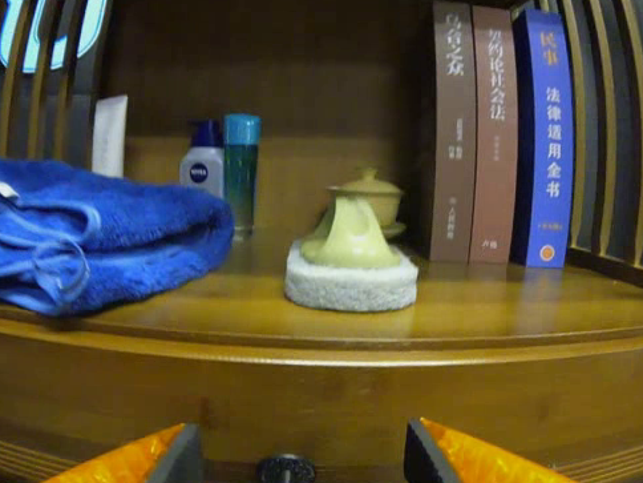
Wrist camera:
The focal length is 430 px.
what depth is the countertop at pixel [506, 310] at 22.0cm
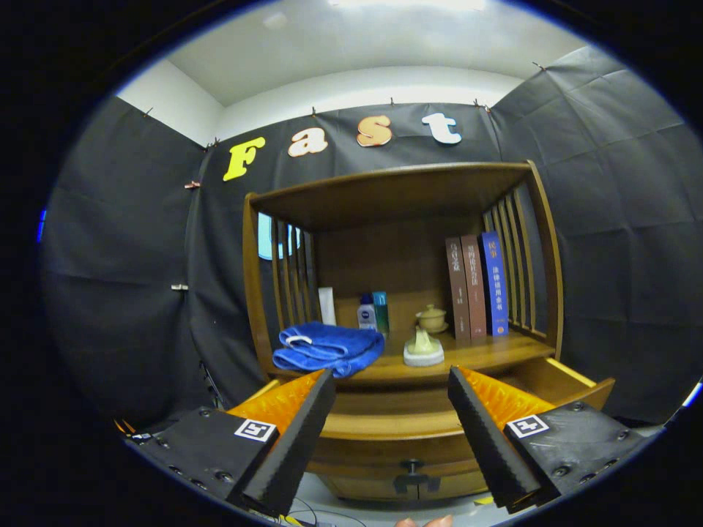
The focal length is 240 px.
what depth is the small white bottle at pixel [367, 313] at 65.9cm
